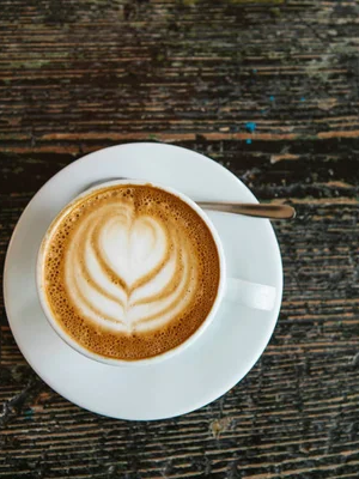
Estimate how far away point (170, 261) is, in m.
0.52
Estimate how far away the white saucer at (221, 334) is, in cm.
53.2
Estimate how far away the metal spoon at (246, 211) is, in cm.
53.7
